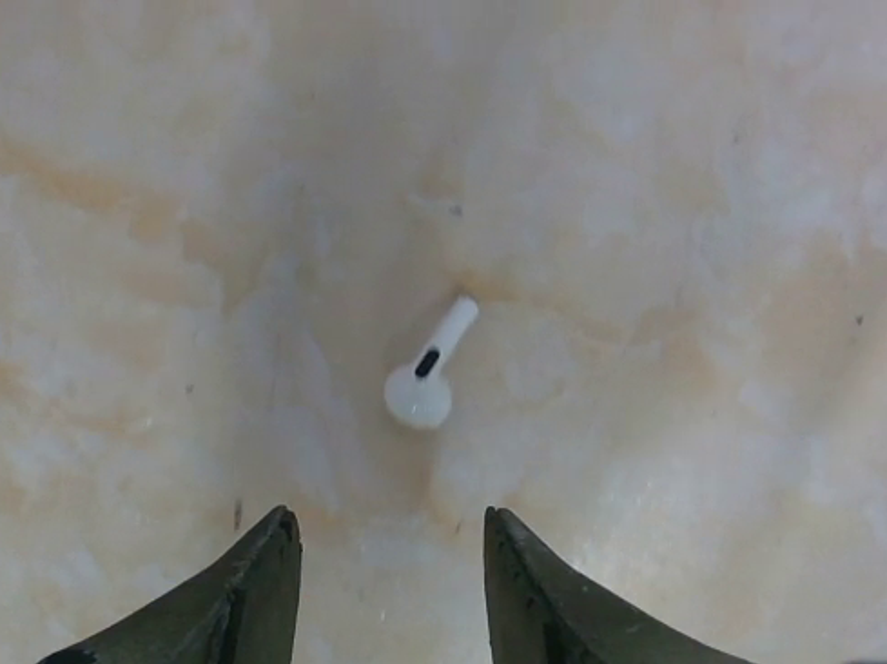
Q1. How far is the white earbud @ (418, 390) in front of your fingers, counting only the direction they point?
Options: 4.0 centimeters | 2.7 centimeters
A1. 4.0 centimeters

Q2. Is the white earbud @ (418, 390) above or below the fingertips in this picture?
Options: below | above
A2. above

